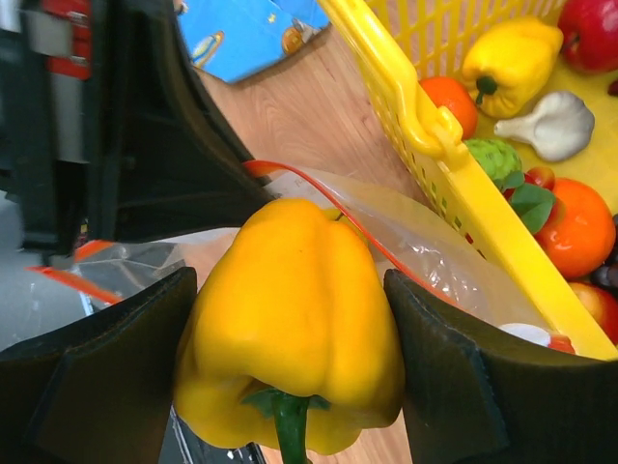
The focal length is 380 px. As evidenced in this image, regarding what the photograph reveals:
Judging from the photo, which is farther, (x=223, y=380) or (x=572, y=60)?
(x=572, y=60)

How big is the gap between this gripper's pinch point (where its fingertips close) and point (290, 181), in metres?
0.048

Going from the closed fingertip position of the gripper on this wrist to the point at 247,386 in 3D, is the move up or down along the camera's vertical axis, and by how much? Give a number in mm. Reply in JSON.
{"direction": "down", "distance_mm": 24}

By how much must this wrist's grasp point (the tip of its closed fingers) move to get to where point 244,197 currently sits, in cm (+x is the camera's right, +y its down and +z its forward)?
(-2.2, -3.4, 2.3)

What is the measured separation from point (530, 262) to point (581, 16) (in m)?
0.294

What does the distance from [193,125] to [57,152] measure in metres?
0.041

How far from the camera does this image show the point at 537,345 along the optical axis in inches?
3.03

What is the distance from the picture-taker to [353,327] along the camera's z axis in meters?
0.105

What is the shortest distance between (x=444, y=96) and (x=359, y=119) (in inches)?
4.12

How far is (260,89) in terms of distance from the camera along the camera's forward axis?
450 millimetres

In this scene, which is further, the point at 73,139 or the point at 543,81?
the point at 543,81

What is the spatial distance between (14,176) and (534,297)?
0.589ft

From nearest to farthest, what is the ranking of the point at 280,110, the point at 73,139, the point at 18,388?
the point at 18,388
the point at 73,139
the point at 280,110

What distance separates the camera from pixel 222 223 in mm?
182

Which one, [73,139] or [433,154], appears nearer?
[73,139]

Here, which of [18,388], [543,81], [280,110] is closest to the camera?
[18,388]

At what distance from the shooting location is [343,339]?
0.335ft

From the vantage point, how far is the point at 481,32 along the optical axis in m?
0.340

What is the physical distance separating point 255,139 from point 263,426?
36.6 centimetres

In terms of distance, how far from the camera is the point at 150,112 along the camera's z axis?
0.120 metres

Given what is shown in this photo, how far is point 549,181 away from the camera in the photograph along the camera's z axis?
0.289 metres

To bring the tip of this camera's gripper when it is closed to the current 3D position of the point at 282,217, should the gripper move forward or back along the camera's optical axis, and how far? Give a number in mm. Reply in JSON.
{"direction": "back", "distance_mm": 23}

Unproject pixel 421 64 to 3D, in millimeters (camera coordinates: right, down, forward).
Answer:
(105, -151, 341)

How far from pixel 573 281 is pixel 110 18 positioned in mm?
369

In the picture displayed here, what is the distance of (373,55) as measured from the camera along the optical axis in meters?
0.164

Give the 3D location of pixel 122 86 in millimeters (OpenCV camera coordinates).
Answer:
(-51, -40, 103)

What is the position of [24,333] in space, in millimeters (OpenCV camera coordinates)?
(-354, 131, 467)
